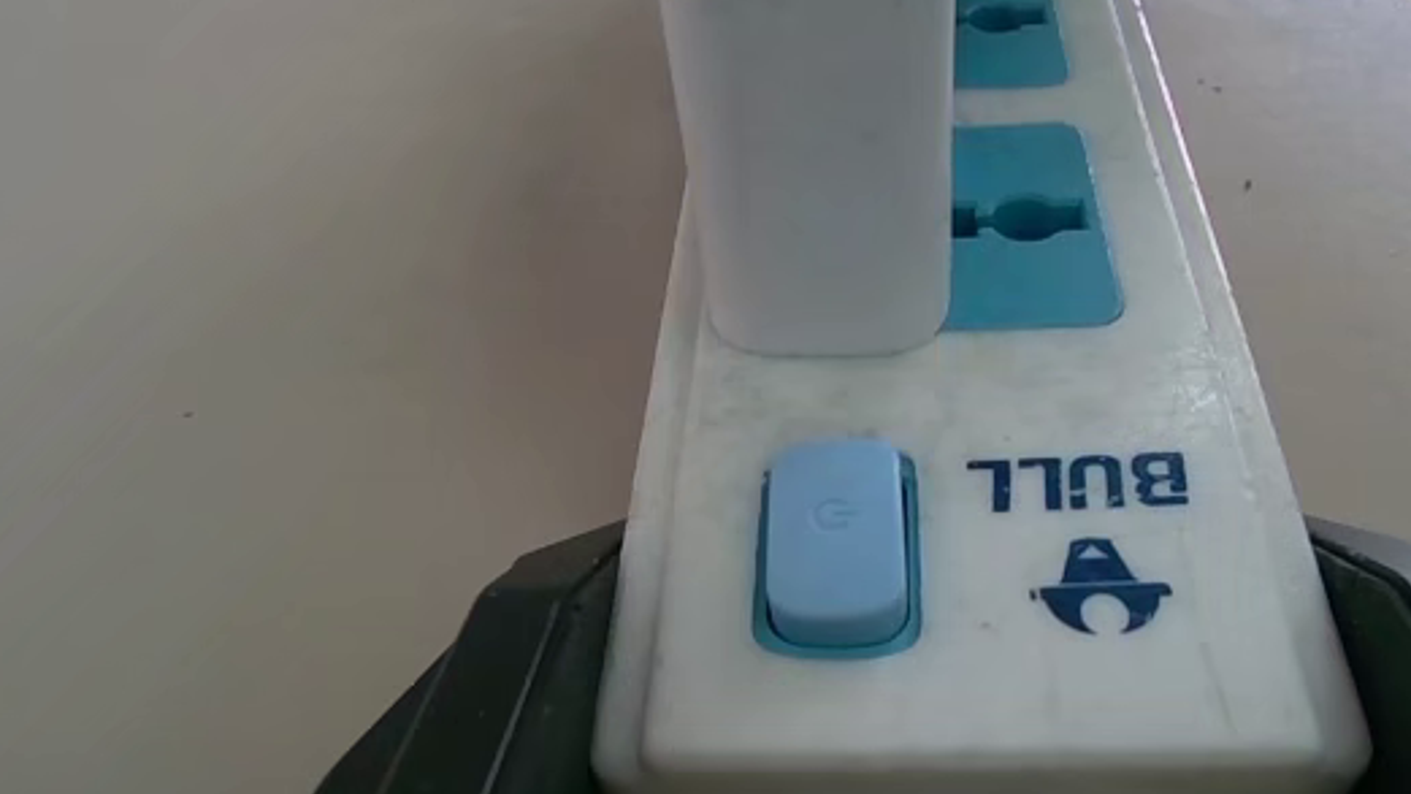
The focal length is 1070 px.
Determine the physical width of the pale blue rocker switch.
1.1 cm
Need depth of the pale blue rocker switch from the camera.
8.5 cm
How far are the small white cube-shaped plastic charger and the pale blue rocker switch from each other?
3.6 cm
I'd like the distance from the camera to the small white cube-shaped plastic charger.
8.5 cm
